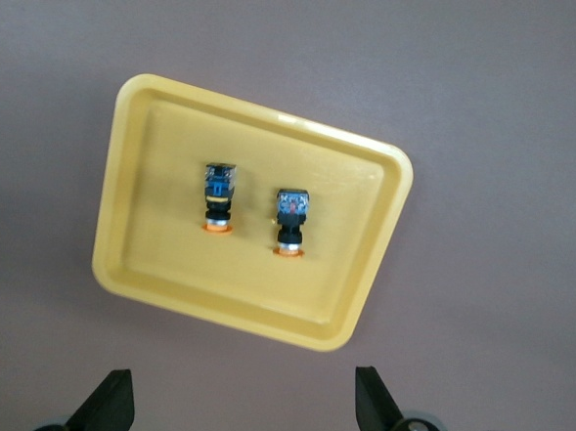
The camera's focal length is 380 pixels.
The axial distance from the jaws to the yellow tray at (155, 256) is 32.2 cm.
Relative to the jaws, the side-to-side position of the yellow tray is 13.2 cm left.
